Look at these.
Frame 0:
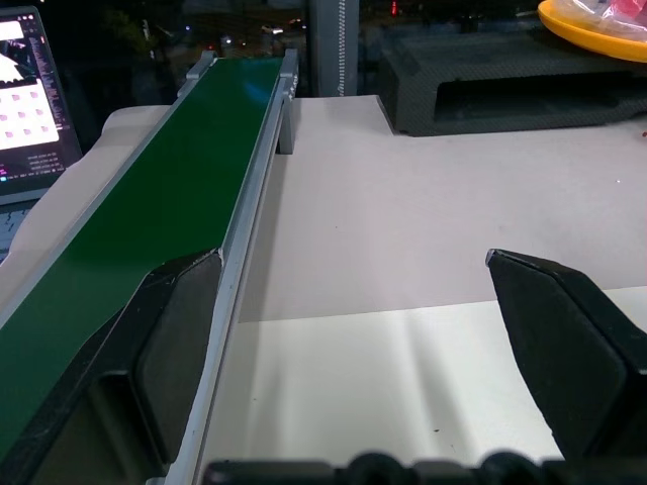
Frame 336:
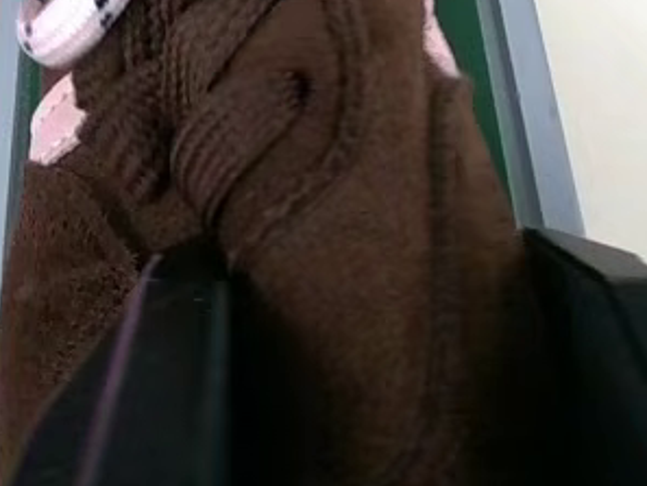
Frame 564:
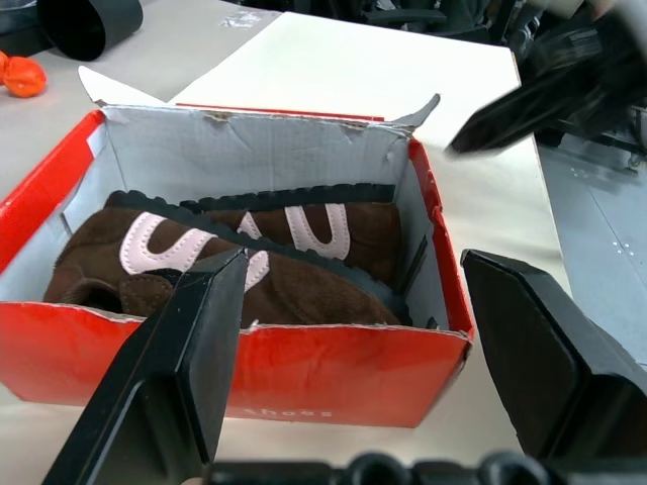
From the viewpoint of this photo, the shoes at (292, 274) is 7 inches away.
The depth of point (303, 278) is 7 inches.
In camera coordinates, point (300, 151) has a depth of 9 inches.
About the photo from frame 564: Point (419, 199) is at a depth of 9 inches.
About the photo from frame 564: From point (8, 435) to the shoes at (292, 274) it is 6 inches.
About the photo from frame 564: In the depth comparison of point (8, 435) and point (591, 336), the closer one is point (591, 336).
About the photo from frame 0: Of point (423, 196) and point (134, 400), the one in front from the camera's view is point (134, 400).
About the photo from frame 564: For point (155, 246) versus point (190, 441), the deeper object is point (155, 246).
